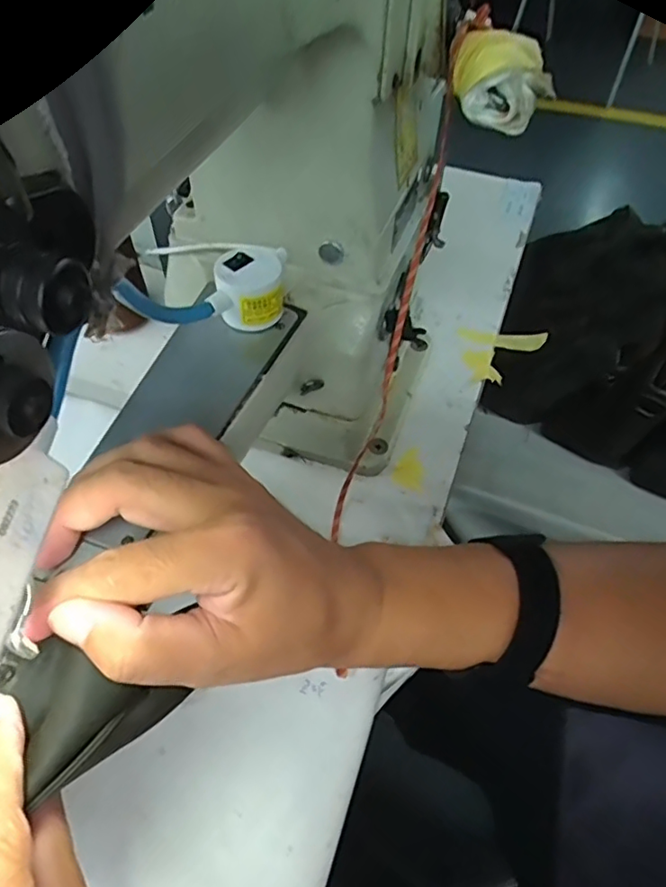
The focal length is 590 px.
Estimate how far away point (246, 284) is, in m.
0.310
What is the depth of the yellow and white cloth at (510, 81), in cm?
25.8
